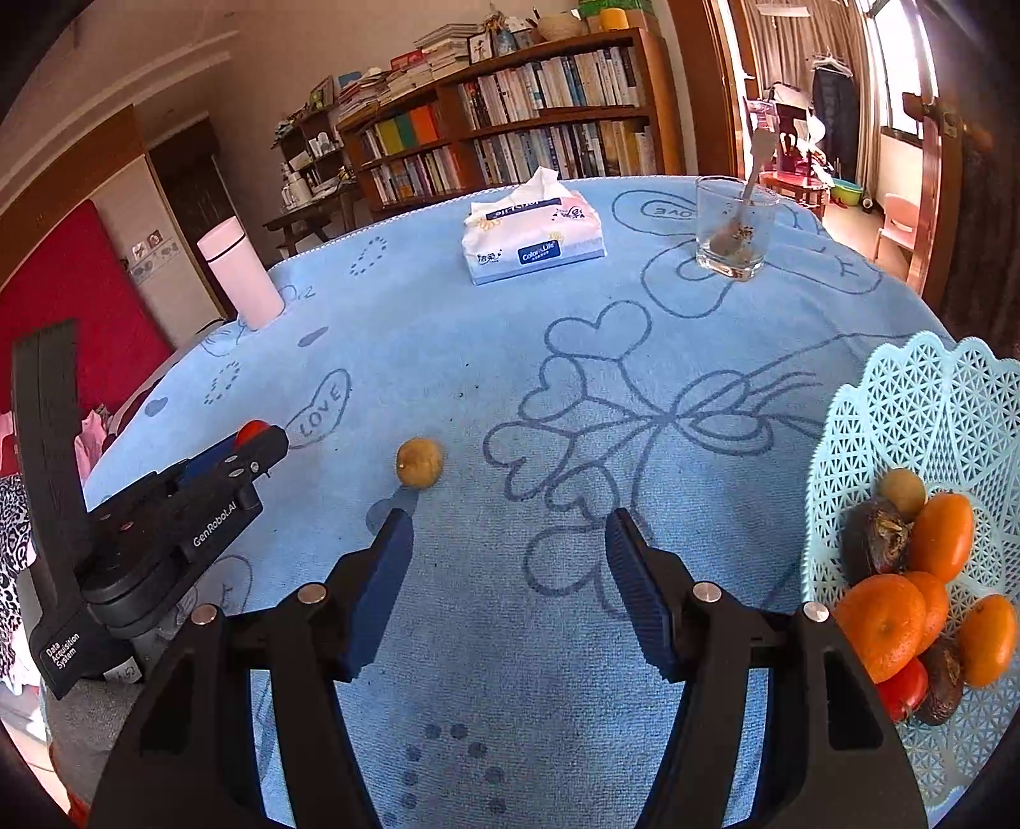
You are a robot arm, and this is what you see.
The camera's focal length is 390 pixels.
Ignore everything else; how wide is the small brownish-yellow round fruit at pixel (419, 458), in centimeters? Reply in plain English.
Width-wise, the small brownish-yellow round fruit at pixel (419, 458) comes in at 2.5 cm.
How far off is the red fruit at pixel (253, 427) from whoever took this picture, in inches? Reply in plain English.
The z-distance from the camera to the red fruit at pixel (253, 427) is 7.4 in.
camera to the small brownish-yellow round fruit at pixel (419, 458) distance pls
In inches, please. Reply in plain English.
Relative to the camera, the small brownish-yellow round fruit at pixel (419, 458) sits at a depth of 8.0 in.
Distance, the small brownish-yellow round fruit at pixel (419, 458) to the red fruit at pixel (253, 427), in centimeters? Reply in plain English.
distance from the small brownish-yellow round fruit at pixel (419, 458) to the red fruit at pixel (253, 427) is roughly 9.9 cm
